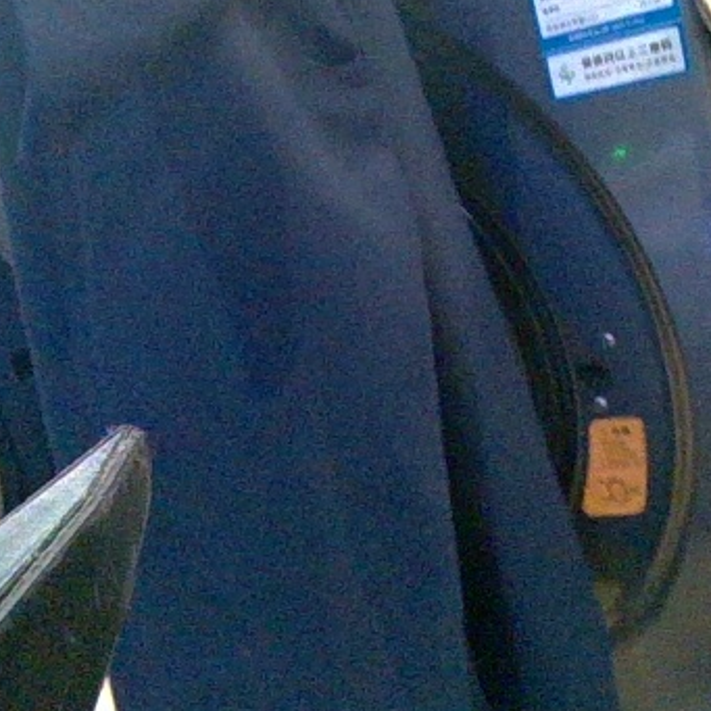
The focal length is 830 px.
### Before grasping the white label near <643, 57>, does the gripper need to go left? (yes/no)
no

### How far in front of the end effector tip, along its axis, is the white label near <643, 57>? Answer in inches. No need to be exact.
11

